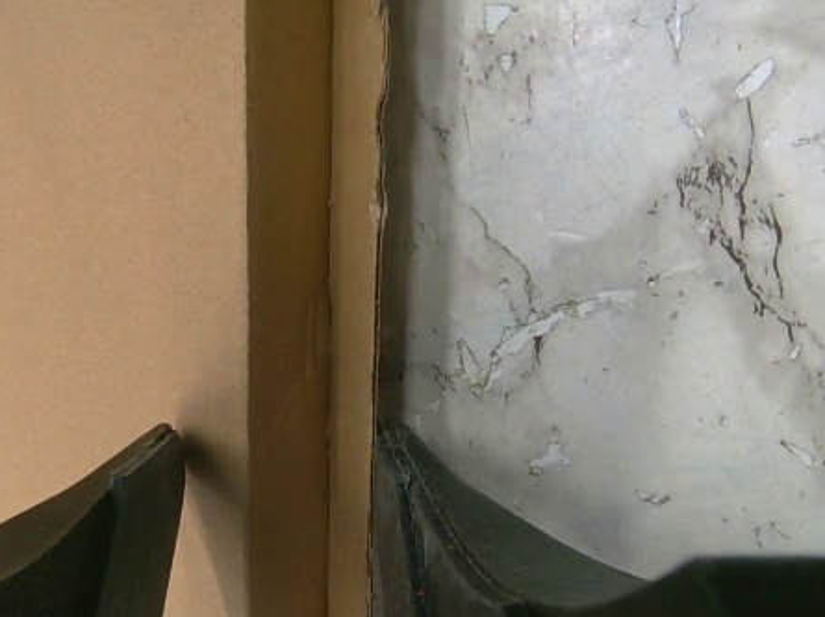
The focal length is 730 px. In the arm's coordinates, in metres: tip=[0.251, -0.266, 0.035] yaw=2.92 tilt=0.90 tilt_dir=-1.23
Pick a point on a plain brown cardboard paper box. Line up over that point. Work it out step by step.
Plain brown cardboard paper box: pixel (106, 117)
Where the gripper would land: (277, 440)
Error right in the image ≈ -0.031 m
Error up in the image ≈ 0.065 m
Image right, in the arm's axes = (cos(yaw), sin(yaw)) = (cos(2.92), sin(2.92)) = (-0.976, 0.220)
Image up, in the arm's axes = (-sin(yaw), cos(yaw)) = (-0.220, -0.976)
Move = error right * image right + error up * image up = -0.031 * (-0.976, 0.220) + 0.065 * (-0.220, -0.976) = (0.016, -0.070) m
Target = tip + move = (0.251, -0.266) + (0.016, -0.070) = (0.267, -0.336) m
Length of the move = sqrt(0.016^2 + (-0.070)^2) = 0.072 m
Lined up to begin with (within 0.02 m)? 0.072 >= 0.02, so no
